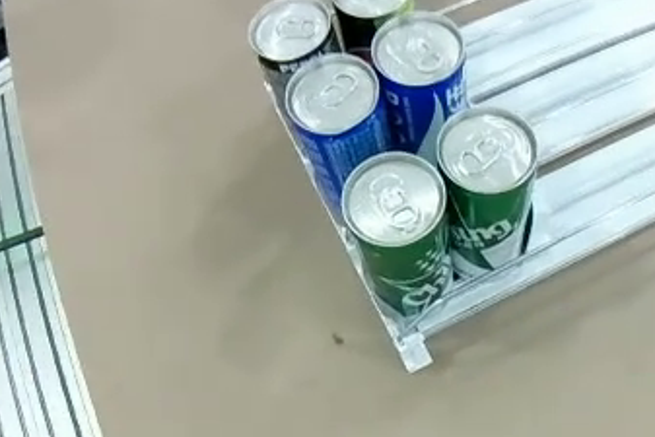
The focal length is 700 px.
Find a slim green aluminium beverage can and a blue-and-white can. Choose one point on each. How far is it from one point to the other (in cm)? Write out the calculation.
Slim green aluminium beverage can: pixel (486, 144), depth ≈ 34.7 cm
Blue-and-white can: pixel (335, 109), depth ≈ 36.1 cm
Offset across the image ≈ 8.2 cm
Depth offset = 36.1 - 34.7 = 1.4 cm
Distance = √(offset across the image² + depth offset²) = √(8.2² + 1.4²) = 8.3 cm
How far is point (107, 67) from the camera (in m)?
0.569
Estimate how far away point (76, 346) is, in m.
0.492
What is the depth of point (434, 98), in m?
0.374
